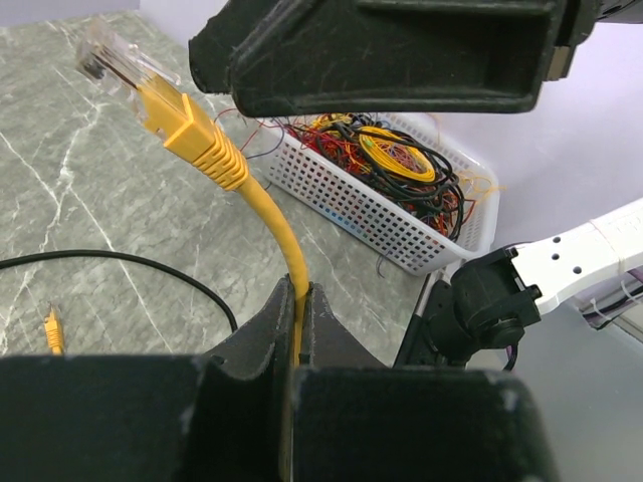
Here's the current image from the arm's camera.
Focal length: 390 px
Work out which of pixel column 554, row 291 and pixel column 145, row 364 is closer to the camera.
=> pixel column 145, row 364
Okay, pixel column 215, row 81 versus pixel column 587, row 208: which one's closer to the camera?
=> pixel column 215, row 81
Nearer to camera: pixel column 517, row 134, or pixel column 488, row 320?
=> pixel column 488, row 320
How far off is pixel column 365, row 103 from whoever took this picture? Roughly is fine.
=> 10 centimetres
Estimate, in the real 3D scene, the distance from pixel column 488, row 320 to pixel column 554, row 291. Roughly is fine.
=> 6 centimetres
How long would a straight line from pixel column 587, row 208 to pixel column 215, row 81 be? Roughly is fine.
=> 68 centimetres
